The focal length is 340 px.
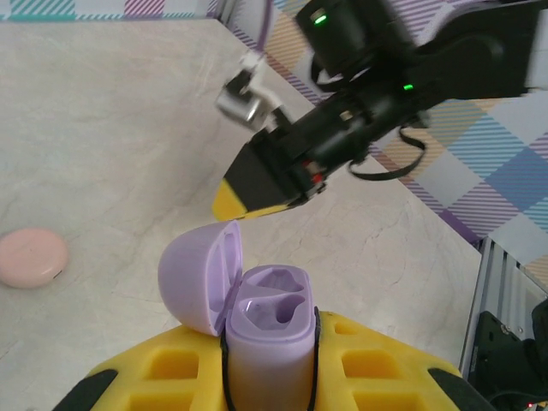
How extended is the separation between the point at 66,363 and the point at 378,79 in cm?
32.3

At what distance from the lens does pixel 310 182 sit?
25.9cm

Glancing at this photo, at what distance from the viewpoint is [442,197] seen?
2.209 ft

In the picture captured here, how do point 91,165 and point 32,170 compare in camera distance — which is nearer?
point 32,170

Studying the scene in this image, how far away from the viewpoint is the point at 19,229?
281 millimetres

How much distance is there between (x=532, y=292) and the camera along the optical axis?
1.954 ft

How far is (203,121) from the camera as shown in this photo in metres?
0.48

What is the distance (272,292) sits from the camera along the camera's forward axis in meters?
0.09

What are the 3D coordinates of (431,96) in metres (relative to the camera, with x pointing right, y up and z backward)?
(0.119, 0.081, -0.245)

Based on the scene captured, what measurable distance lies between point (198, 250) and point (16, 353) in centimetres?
24.5

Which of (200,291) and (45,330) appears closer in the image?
(200,291)

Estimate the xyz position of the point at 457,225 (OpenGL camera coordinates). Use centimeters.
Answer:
(38.4, -3.9, -68.0)

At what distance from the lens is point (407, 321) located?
417mm

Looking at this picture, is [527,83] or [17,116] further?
[17,116]

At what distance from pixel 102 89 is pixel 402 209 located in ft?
1.62

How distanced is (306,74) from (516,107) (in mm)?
395

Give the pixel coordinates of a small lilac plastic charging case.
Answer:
(265, 330)

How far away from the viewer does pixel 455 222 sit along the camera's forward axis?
679 millimetres
